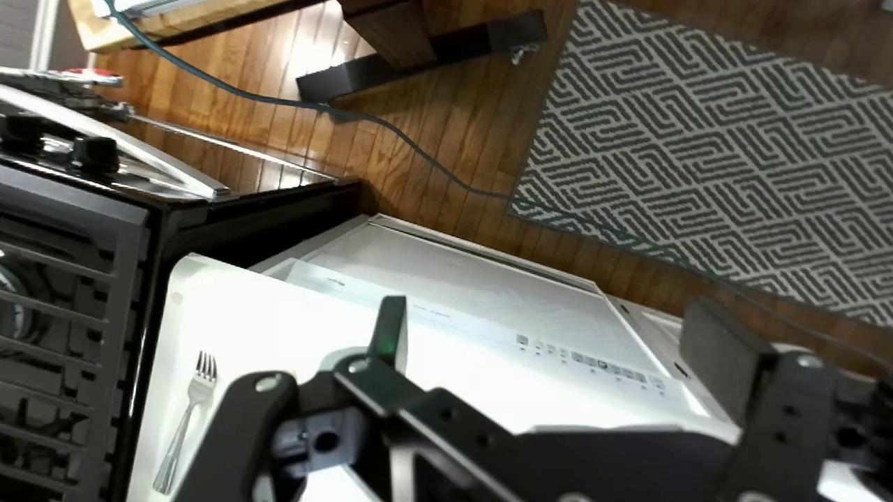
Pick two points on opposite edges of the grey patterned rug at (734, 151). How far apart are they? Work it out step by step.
True size ~ 53.4 cm
Edge pixels: (699, 270), (765, 51)
Apparent size = sqrt((765 - 699)**2 + (270 - 51)**2) = 229 px
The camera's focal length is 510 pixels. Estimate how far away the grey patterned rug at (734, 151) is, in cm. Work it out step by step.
Depth = focal length * true size / apparent size = 510 * 53.4 / 229 = 118.9 cm
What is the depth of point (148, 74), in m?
1.365
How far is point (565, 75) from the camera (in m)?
1.245
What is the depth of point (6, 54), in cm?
123.9
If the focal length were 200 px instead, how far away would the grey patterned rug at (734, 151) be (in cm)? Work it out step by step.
Depth = focal length * true size / apparent size = 200 * 53.4 / 229 = 46.6 cm
